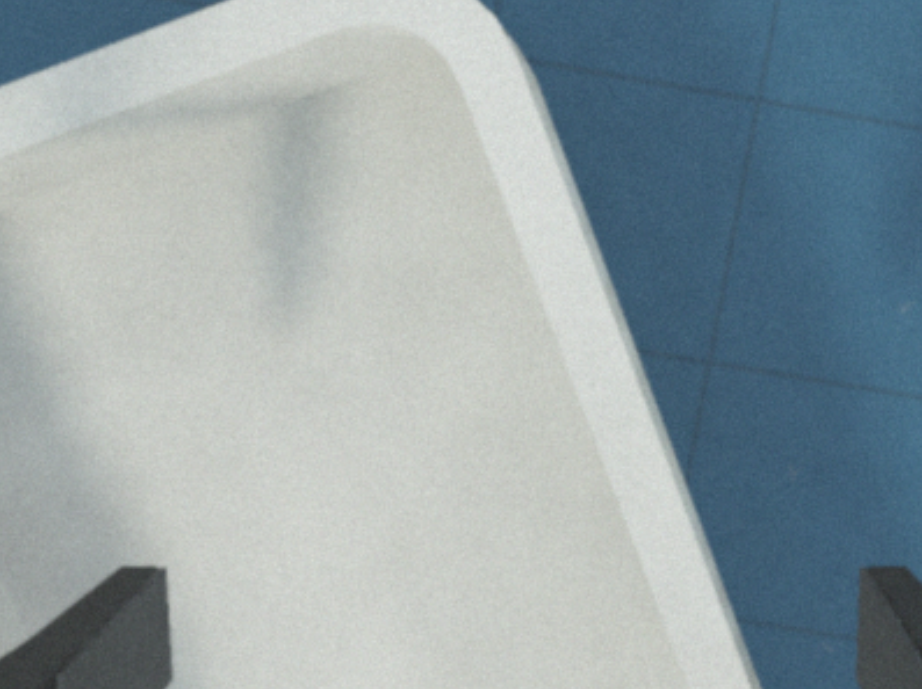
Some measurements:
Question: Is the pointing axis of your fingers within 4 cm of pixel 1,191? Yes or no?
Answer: no

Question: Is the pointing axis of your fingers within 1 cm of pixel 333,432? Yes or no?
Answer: no

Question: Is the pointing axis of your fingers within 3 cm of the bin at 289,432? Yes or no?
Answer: no

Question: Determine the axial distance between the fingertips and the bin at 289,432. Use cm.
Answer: 4.5 cm or so.

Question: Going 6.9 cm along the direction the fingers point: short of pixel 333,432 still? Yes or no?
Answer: no

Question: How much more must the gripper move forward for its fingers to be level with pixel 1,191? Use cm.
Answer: 1.9 cm from the fingertips.

